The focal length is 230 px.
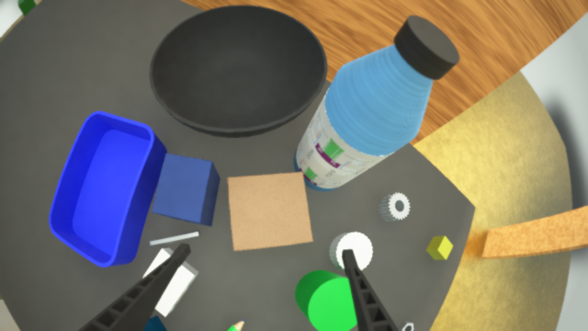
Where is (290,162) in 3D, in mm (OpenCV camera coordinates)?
(-3, -3, 230)

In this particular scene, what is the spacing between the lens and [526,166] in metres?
1.44

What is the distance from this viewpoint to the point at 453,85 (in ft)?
1.47

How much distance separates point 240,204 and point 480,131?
6.301 feet

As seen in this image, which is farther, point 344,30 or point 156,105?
point 344,30

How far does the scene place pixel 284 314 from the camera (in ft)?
0.59

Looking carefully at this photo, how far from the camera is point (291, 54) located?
0.794 ft

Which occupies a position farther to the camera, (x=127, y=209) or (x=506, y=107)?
(x=506, y=107)

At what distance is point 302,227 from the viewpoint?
0.621 ft

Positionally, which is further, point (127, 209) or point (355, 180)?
point (355, 180)

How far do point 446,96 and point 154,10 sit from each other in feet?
2.23

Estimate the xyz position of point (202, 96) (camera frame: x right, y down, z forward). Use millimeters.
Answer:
(-101, -77, 228)

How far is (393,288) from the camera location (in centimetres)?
20.6

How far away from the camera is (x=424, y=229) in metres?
0.24

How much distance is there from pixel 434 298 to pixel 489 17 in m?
0.52

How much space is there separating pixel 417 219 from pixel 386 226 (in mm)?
48

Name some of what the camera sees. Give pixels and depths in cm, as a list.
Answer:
- cylinder [326,301]: 14.6 cm
- cap [351,243]: 19.5 cm
- bottle [374,106]: 10.3 cm
- box [268,211]: 18.8 cm
- gear [390,210]: 21.1 cm
- block [186,189]: 15.2 cm

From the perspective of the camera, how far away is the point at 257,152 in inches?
8.91
